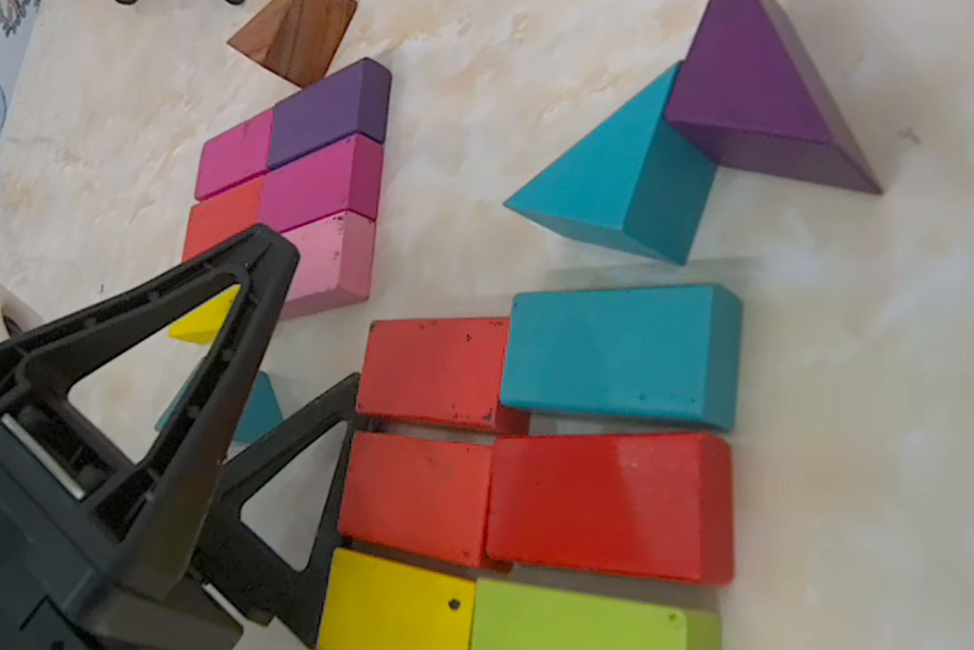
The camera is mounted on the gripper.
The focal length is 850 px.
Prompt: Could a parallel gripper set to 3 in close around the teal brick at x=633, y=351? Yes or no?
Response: Yes.

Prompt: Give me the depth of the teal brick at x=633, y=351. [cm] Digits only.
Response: 20.6

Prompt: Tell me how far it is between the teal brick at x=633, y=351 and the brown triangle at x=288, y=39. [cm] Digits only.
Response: 21.5

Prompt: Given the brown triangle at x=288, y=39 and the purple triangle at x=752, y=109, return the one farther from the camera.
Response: brown triangle

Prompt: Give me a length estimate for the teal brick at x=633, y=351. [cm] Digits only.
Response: 5.9

